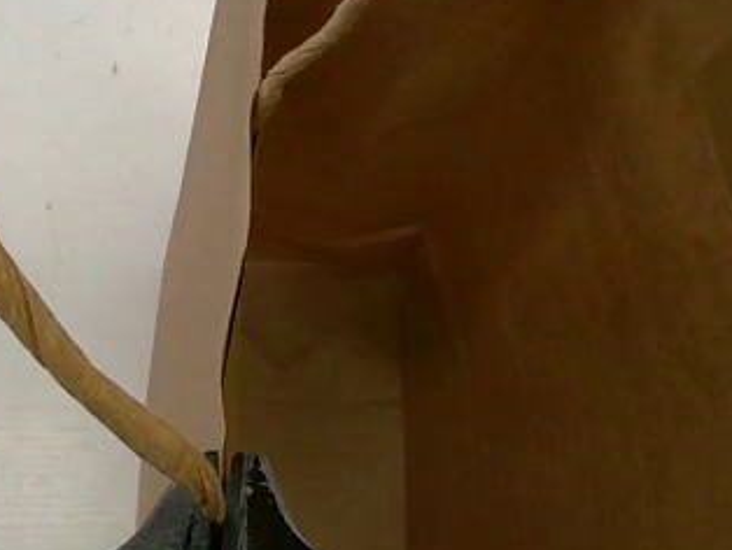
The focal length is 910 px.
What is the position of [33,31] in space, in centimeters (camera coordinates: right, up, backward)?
(-18.4, 13.5, -49.2)

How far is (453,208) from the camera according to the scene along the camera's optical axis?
36.7 centimetres

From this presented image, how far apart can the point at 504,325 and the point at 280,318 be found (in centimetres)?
12.7

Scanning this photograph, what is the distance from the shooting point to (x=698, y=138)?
0.233m

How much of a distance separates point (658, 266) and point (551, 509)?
0.099 metres

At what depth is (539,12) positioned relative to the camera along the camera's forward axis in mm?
265

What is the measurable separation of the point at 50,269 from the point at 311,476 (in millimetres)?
167

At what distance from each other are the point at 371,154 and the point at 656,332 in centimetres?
13.3

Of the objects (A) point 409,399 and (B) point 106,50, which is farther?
(B) point 106,50

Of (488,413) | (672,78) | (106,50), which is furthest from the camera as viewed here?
(106,50)

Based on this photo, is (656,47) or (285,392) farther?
(285,392)

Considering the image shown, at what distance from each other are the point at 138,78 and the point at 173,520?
423 millimetres

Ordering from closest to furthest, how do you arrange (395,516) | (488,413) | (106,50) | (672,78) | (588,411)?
(672,78), (588,411), (488,413), (395,516), (106,50)

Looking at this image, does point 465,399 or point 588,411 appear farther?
point 465,399

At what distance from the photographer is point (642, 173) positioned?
0.837 feet

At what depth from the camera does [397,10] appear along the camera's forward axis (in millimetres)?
262

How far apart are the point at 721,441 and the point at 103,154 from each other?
347 mm

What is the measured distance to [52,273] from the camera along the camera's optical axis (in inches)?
17.49

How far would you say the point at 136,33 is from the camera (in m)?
0.504

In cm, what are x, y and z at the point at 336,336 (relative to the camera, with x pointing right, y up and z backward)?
(-1.5, -3.0, -43.5)

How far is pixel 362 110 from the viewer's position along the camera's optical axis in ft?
1.028

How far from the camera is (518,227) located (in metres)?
0.325

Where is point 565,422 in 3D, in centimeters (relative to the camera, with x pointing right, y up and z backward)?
(6.5, -4.9, -30.4)
